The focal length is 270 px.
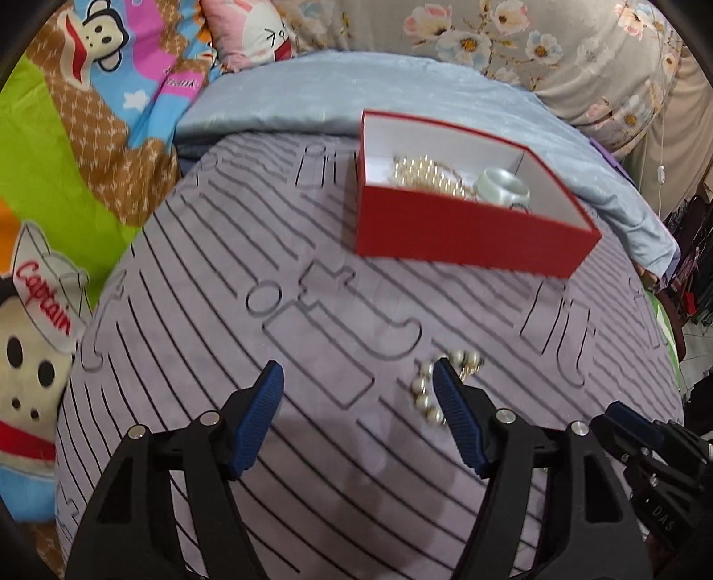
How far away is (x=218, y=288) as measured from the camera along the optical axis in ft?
0.604

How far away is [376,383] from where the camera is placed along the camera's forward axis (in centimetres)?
15.9

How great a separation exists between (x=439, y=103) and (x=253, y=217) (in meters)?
0.454

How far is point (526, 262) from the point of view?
21.1cm

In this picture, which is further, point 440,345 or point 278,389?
point 440,345

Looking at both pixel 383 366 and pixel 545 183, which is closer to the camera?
pixel 383 366

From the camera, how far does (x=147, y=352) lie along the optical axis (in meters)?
0.147

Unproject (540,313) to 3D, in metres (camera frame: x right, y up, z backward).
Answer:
(0.159, -0.020, -0.199)

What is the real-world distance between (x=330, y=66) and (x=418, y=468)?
2.972 feet

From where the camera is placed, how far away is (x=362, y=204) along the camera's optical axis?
17.5 centimetres

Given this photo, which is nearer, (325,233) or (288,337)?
(288,337)

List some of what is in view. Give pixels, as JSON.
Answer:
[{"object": "pale grey-white bangle", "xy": [504, 188]}, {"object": "pearl-and-gold bead strand", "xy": [424, 174]}]

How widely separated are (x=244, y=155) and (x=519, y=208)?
34.9 centimetres

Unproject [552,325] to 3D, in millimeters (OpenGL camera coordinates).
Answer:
(170, -30, -192)

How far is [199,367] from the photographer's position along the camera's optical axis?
149mm

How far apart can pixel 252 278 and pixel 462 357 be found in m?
0.159

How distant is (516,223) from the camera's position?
17.7cm

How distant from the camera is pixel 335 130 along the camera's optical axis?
0.344m
